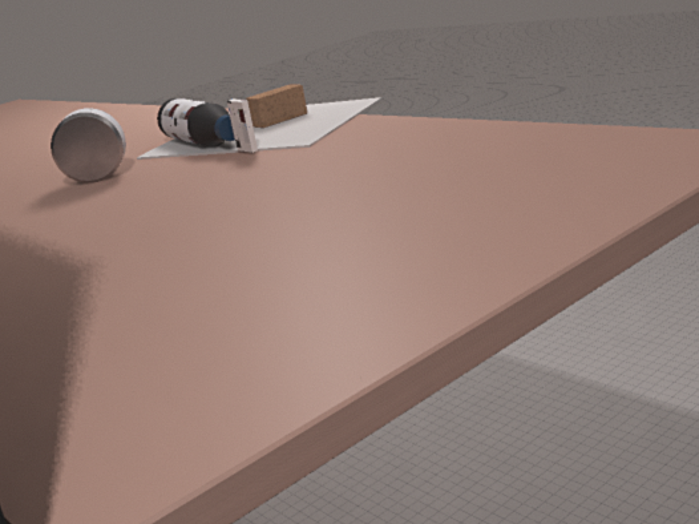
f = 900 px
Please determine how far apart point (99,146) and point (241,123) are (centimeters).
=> Around 17.0 cm
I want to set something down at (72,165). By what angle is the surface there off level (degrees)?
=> Around 90°
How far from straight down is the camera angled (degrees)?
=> Around 69°
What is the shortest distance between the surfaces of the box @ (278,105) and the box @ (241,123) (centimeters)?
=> Around 9.9 cm
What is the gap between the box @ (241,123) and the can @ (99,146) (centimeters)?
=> Around 13.0 cm
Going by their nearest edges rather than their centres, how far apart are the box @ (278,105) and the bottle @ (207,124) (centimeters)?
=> Around 4.7 cm
